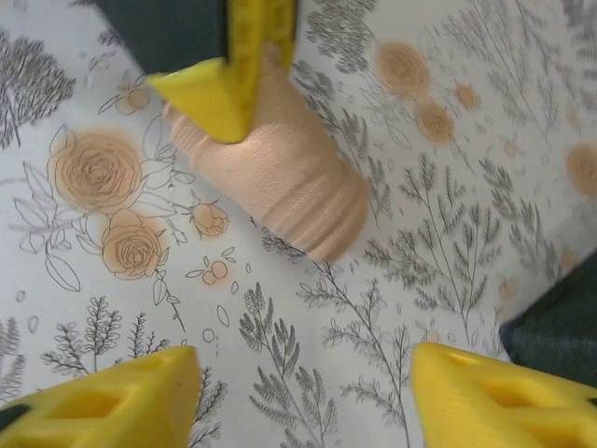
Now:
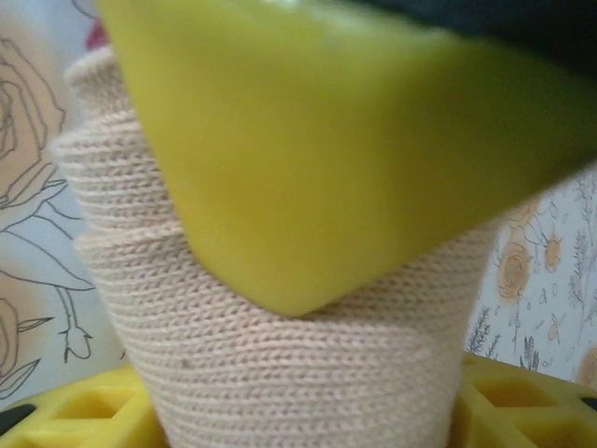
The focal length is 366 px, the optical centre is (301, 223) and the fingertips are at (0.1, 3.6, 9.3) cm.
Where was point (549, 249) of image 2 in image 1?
[462, 95]
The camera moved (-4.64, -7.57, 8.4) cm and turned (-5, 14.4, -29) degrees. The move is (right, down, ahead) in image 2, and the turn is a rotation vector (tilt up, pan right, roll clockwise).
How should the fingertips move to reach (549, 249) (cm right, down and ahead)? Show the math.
Match in image 1: (462, 95)
Lens distortion: small
With the camera's turn undone = (462, 95) rotated by (5, -14.4, 29) degrees = (412, 140)
Parallax in x = 412 - 549 = -137 px
Pixels from centre = 412 - 301 = 111 px
Depth = (focal length * move right - pixels from centre * move ahead) / parallax = (366 * (-4.64) - 111 * 8.4) / (-137) = (-1698.24 - 932.4) / (-137) = -2630.64 / (-137) = 19.2 cm
Right of the camera ≈ 13.2 cm
Down from the camera ≈ 1.4 cm
From the fingertips = (right, down, depth) - fingertips = (13.2, 1.4, 19.2) - (0.1, 3.6, 9.3) = (13.1, -2.2, 9.9) cm
If I closed now, would that point be between the fingertips? no
